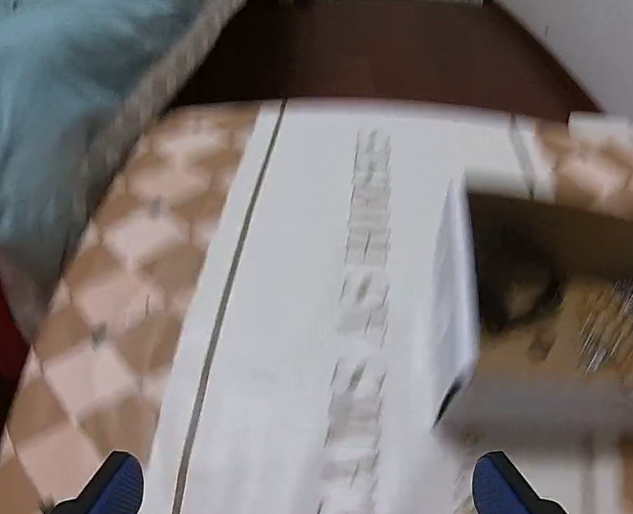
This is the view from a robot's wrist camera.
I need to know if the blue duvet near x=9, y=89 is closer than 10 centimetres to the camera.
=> No.
